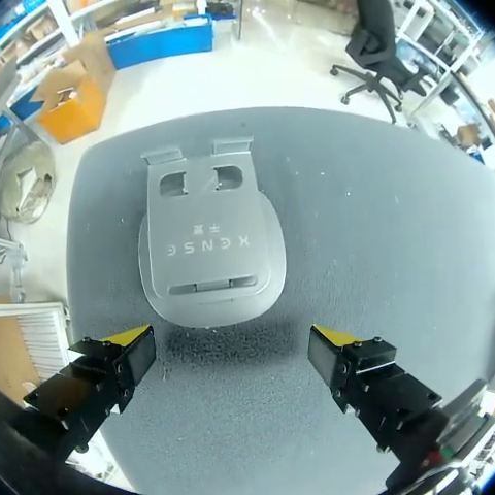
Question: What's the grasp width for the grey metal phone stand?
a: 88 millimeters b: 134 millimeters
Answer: a

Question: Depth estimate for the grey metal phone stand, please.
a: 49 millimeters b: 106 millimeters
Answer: b

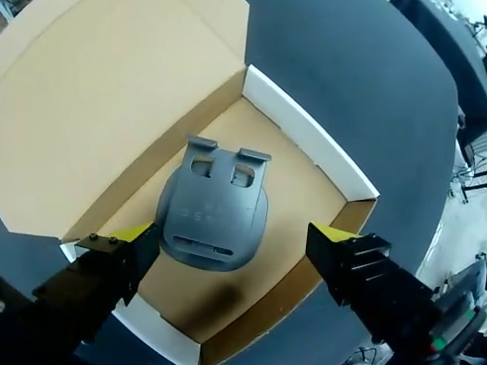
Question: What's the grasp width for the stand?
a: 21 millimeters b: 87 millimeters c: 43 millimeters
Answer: b

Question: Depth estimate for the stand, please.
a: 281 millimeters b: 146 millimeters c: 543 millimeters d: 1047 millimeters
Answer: b

